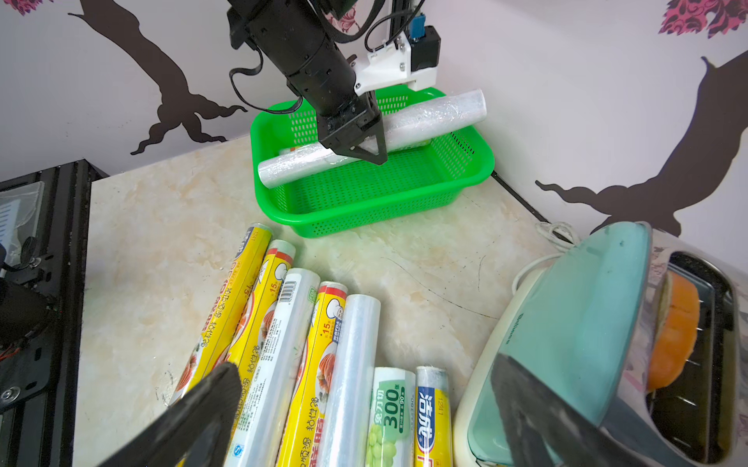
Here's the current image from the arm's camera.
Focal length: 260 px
(1) Camera directions only: what left/right, up/down and forward/back move takes the white roll seen at 346,419 to the green basket seen at 328,213?
Solution: Left: 32 mm, then up: 204 mm, then forward: 93 mm
(2) Relative to the photo, should the barcode be pushed down or up so it arrives at the white roll?
Solution: Down
(3) keeping the gripper still, which horizontal direction in the frame should the barcode go to line up with it?
Solution: Right
(4) Along the gripper's pointing axis, does a displacement of 100 mm bring the fingertips beyond the plane level with the barcode?
Solution: No
